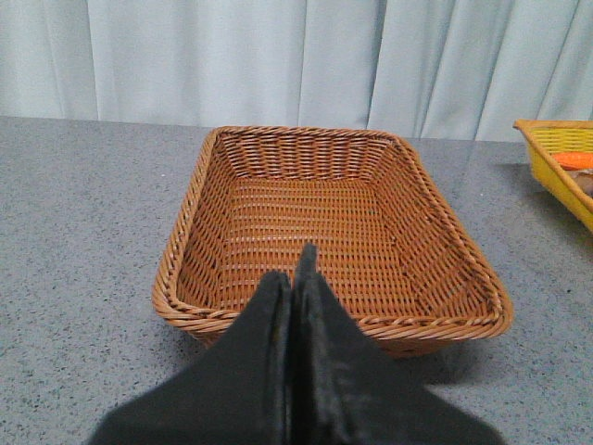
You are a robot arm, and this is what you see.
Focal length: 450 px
### How far into the scene is the spot at <247, 64>, counting from the camera? Answer in a sentence.
I'd estimate 27.5in.

### Locate an empty brown wicker basket and estimate the distance from the camera (inches).
<190, 227>, 14.5in

